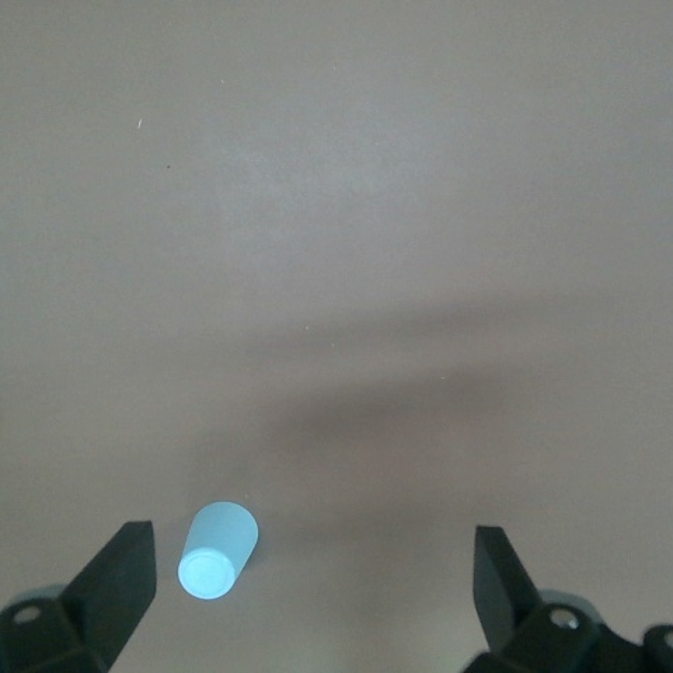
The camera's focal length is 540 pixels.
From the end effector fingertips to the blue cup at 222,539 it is 16.8 inches.
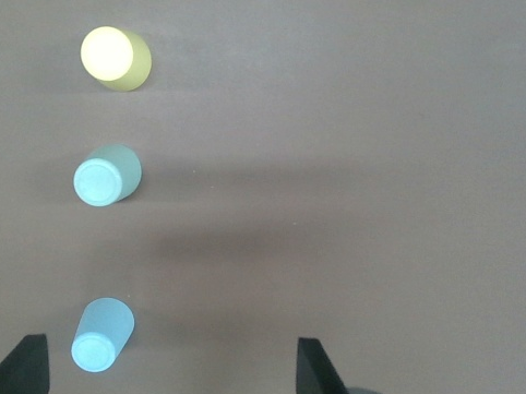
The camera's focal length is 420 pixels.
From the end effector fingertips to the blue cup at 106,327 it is 16.1 inches.
